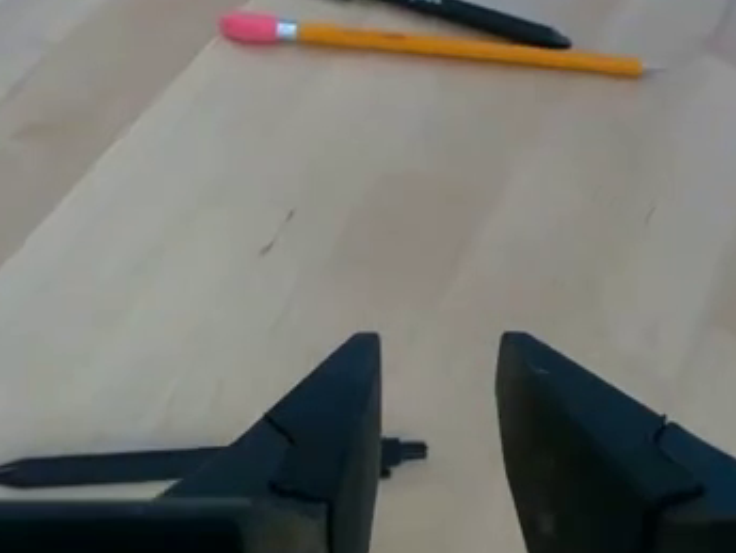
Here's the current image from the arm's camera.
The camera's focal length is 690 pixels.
[request] Ignoring left-right and up-down, how far ahead of the fingers along the tool axis is the black pen at (103, 470), in cm? Digits only.
[reply] 9.1
[request] With depth held fixed, what translation aligns the gripper with the black pen at (103, 470), in cm?
[reply] 9.9 to the left / 8.7 down
